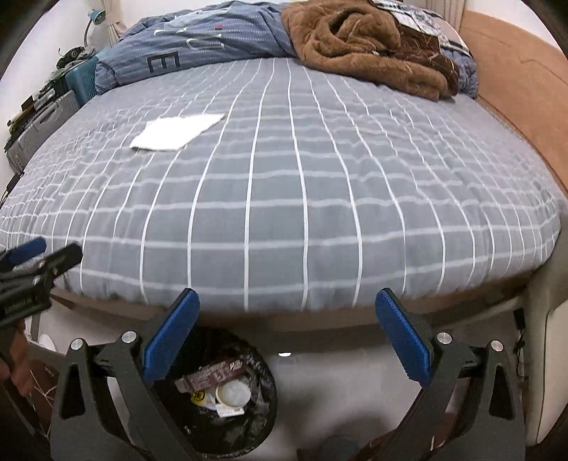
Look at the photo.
[request] Which sits further from the lens, pixel <114, 258> or pixel <334, 319>?
[reply] pixel <334, 319>
[request] Figure out whether pixel <397, 123> or pixel <313, 288> is nearer the camera.
[reply] pixel <313, 288>
[request] When you look at this picture and think about how far things are from the camera, which would you say is nearer, pixel <206, 363> or pixel <292, 338>?
[reply] pixel <206, 363>
[request] What is the distance between the camera and pixel <193, 401>?
[reply] around 14.8 inches
[request] What's the length of the vector from pixel <206, 363> to pixel <397, 123>?
[reply] around 24.9 inches
[request] Calculate the distance from pixel <292, 338> to pixel <313, 288>.
[reply] around 19.1 inches
